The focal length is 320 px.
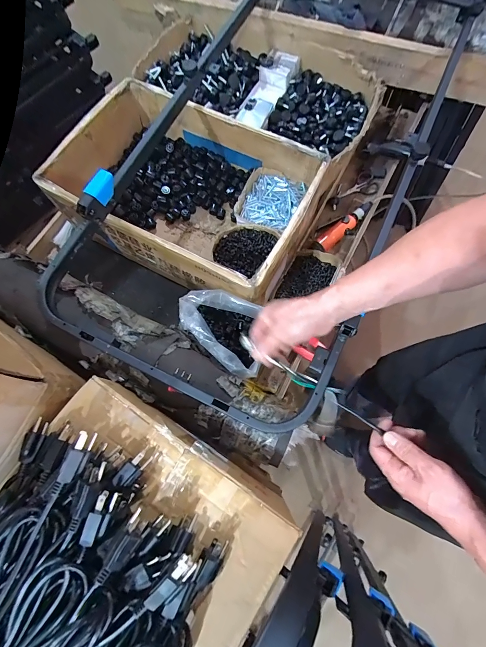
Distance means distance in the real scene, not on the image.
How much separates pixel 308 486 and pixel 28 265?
3.864 ft

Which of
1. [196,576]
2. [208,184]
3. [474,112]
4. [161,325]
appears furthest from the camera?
[474,112]

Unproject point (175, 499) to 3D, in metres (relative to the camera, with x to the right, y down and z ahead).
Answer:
(-0.084, 0.221, 0.398)

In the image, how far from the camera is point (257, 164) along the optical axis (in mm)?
769

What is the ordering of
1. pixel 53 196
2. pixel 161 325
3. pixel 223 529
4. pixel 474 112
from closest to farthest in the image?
pixel 223 529 < pixel 161 325 < pixel 53 196 < pixel 474 112

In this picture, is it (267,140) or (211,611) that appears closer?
(211,611)

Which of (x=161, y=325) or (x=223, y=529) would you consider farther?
(x=161, y=325)

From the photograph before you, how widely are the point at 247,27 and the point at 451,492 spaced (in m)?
1.128

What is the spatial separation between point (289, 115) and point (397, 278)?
0.674 metres

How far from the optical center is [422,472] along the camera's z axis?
402 mm

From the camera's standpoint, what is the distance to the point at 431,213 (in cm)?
178.5

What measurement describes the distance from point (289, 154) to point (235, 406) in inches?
21.91

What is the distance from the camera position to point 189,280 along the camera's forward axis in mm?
680

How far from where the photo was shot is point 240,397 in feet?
1.643

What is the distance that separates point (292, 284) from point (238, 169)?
342mm

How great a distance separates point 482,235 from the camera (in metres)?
0.339

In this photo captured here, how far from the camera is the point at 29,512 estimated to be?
33.2 centimetres

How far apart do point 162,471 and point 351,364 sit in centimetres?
106.8

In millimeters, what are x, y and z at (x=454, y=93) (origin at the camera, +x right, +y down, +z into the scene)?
(570, -619, 856)

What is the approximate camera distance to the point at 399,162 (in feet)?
2.928

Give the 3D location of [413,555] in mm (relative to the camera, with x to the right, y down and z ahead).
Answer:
(630, 857, 1174)

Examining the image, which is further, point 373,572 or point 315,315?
point 373,572

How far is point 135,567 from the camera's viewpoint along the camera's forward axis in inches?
13.42
